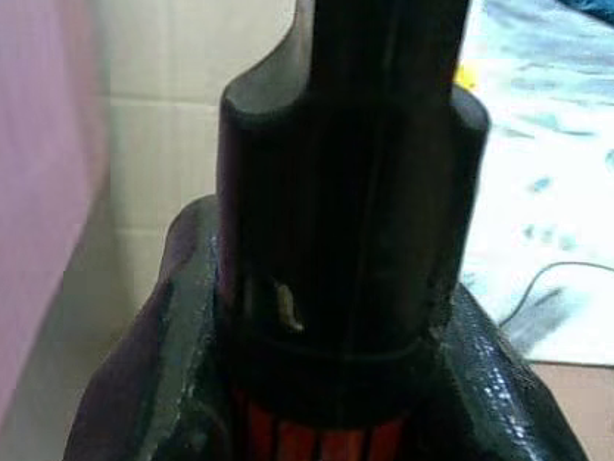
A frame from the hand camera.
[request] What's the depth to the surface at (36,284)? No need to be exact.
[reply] It's roughly 511 millimeters from the lens.
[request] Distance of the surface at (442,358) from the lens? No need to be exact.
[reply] 65 millimeters.
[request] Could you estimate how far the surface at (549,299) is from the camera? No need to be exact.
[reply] The surface at (549,299) sits about 1324 millimeters away.
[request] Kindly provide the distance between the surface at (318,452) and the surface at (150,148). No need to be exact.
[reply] The distance is about 868 millimeters.
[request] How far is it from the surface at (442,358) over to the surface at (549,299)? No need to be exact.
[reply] Roughly 1361 millimeters.
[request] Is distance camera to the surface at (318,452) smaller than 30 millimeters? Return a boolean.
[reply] false
